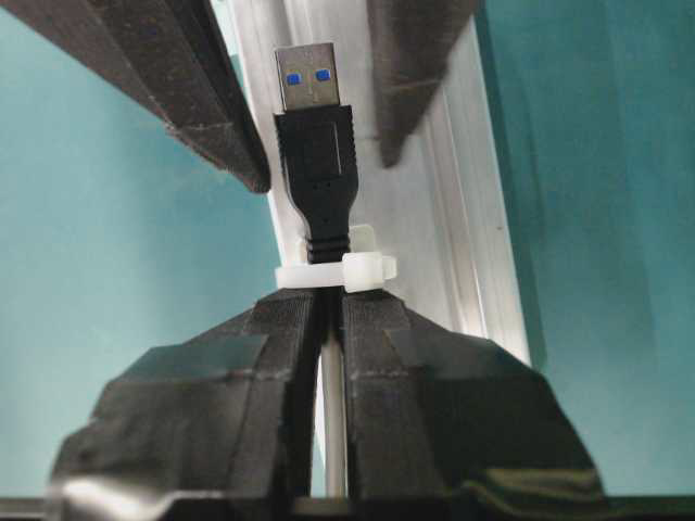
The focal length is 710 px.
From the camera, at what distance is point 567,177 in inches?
8.15

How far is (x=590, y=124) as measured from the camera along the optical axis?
0.205 m

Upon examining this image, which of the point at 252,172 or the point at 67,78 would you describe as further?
the point at 67,78

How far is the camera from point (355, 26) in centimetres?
18.7

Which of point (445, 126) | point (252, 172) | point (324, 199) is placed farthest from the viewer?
point (445, 126)

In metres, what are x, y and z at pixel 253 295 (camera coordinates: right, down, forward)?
(-0.027, 0.007, 0.212)

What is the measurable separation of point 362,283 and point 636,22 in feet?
0.400

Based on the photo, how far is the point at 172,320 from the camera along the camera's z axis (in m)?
0.212

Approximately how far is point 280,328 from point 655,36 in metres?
0.157

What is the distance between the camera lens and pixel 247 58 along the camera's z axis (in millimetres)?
189

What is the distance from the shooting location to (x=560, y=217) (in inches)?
8.21

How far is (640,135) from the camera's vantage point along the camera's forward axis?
0.206 m

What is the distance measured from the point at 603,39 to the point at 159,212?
0.138 meters

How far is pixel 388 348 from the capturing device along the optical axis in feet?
0.309

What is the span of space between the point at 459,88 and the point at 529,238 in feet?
0.164

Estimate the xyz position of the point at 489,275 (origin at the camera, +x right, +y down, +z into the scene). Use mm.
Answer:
(42, 1, 202)

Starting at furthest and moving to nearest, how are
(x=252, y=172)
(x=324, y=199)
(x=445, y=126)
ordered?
1. (x=445, y=126)
2. (x=324, y=199)
3. (x=252, y=172)

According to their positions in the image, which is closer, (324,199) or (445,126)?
(324,199)

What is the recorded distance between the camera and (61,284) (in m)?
0.211

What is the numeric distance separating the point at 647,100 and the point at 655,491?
0.391 feet

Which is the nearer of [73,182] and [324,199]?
[324,199]

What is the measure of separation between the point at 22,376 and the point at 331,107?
133mm

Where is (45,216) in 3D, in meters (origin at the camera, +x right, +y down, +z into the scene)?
(-0.088, -0.016, 0.209)
